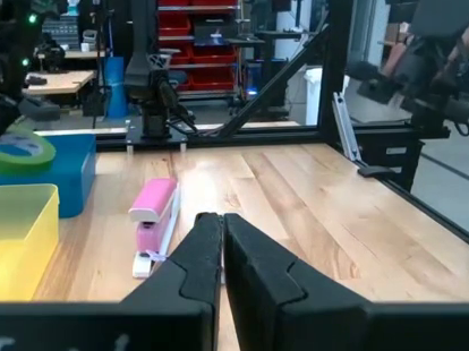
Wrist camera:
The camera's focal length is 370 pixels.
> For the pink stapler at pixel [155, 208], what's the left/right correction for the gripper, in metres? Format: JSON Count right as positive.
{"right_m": -0.043}
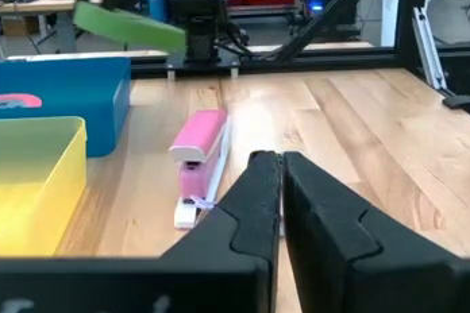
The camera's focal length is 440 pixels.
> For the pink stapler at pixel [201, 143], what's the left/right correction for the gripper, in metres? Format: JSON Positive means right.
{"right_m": -0.043}
